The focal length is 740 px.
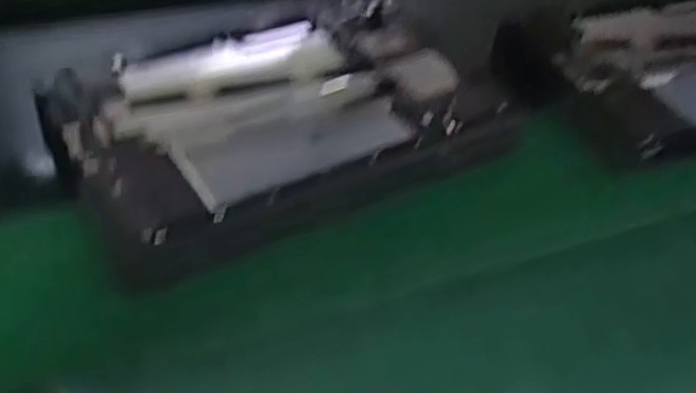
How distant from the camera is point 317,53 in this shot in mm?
471

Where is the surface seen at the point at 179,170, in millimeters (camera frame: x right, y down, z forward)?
(-86, -13, 379)

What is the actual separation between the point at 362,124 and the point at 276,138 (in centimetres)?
5.1

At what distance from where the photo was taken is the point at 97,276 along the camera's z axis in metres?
0.329

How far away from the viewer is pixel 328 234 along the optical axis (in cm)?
37.7

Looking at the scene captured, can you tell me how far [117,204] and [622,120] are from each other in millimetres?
294

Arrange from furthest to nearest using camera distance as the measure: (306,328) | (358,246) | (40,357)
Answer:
(358,246) → (306,328) → (40,357)

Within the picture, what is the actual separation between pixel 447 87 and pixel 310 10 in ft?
0.388

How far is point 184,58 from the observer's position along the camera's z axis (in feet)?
1.491

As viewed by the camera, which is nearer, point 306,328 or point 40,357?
point 40,357

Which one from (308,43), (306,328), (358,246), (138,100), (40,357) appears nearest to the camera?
(40,357)

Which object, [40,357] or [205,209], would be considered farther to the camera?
[205,209]

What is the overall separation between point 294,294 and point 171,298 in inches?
2.27

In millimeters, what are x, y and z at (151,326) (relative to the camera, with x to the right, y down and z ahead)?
(-85, 56, 319)

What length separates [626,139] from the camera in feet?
1.459

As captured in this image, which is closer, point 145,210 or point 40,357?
point 40,357

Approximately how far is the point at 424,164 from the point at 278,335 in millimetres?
136

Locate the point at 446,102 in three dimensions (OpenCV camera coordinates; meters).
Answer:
(0.057, -0.055, 0.435)

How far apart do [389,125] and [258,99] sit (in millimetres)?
79

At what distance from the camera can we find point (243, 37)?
0.474m

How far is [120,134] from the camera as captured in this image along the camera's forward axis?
0.396m

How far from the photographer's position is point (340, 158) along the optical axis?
15.82 inches

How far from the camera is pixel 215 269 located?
34.4 centimetres
